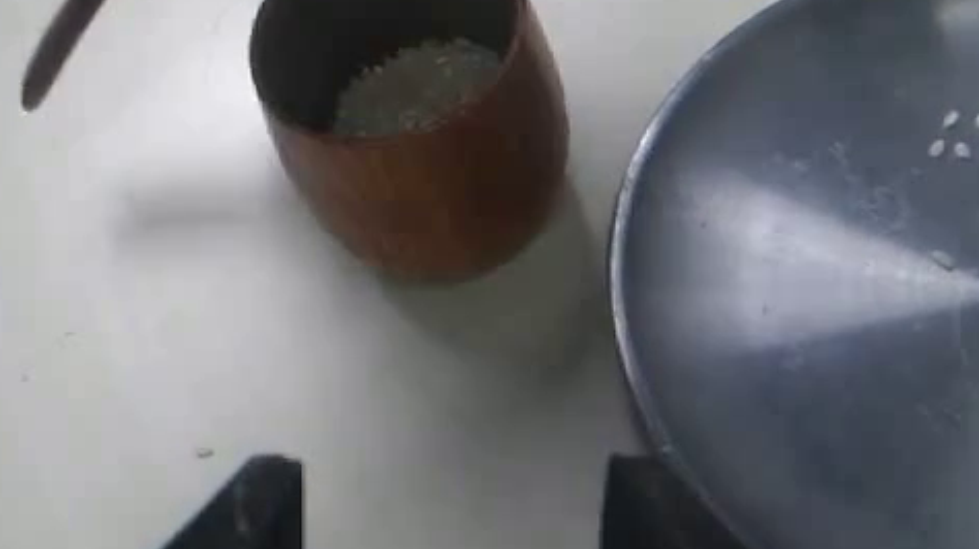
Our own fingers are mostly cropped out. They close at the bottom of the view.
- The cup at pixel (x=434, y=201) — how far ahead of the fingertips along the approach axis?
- About 12.3 cm
